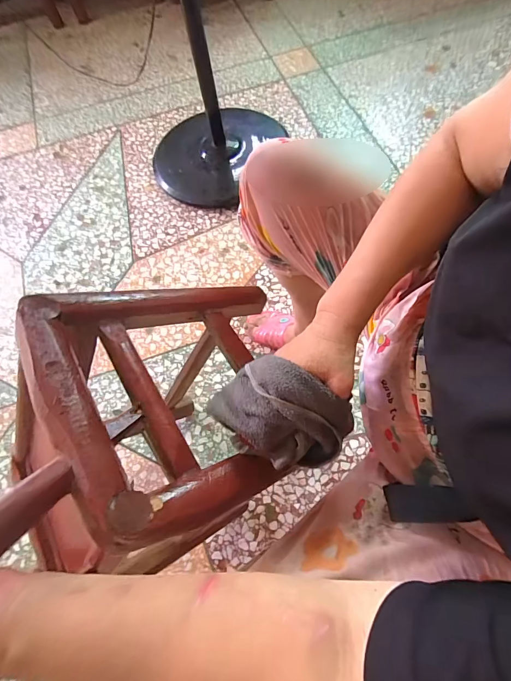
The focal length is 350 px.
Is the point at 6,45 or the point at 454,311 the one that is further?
the point at 6,45

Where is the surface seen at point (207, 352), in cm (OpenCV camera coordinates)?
(-7.9, 2.1, 62.5)

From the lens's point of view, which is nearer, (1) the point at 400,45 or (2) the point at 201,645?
(2) the point at 201,645

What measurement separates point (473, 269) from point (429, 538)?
0.239m

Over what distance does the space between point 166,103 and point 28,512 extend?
1440 millimetres

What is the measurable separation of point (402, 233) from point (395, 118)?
3.574 feet

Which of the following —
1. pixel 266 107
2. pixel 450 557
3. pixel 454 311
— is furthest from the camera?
pixel 266 107

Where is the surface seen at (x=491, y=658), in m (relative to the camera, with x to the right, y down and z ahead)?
(0.101, 0.135, 0.140)

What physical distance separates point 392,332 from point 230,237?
718 mm

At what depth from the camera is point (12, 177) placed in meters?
1.234

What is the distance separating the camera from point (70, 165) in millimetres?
1230

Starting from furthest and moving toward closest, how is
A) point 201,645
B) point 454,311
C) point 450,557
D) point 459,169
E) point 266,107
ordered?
point 266,107 > point 459,169 > point 450,557 > point 454,311 > point 201,645

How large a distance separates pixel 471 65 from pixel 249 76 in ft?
2.597

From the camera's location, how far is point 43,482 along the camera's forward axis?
0.288 meters

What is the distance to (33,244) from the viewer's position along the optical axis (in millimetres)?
1102

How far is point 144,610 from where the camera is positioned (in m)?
0.226

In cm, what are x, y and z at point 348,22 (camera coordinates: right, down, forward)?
(38.9, -129.1, 143.8)

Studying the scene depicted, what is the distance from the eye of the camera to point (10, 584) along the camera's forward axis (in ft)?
0.779

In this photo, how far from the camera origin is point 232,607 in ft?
0.724

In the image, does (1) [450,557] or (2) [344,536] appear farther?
(2) [344,536]

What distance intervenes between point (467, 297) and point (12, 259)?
121.9 centimetres

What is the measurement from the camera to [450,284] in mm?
255

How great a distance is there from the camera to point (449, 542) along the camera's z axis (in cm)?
30.2
